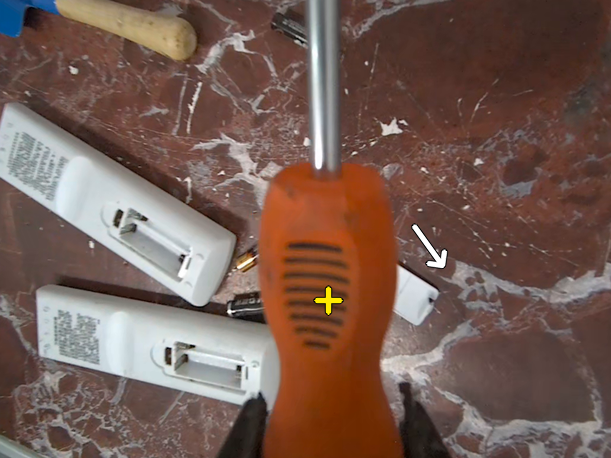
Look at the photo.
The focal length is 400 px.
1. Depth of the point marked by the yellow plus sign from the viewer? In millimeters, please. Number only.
61
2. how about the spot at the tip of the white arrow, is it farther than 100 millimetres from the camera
yep
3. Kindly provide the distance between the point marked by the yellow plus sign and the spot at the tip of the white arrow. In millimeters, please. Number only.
191
